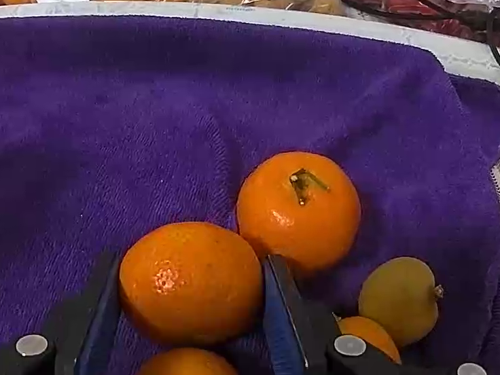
**Question:** Any idea how wide the orange is?
A) 3.8 centimeters B) 1.8 centimeters
**Answer:** A) 3.8 centimeters

**Question:** Which is closer: the orange, the purple towel?
A) the purple towel B) the orange
**Answer:** B) the orange

**Question:** I'm wondering how far the purple towel located at (156,106) is from the orange located at (190,282).
A) 38.0 centimeters B) 21.9 centimeters C) 7.3 centimeters D) 12.7 centimeters
**Answer:** D) 12.7 centimeters

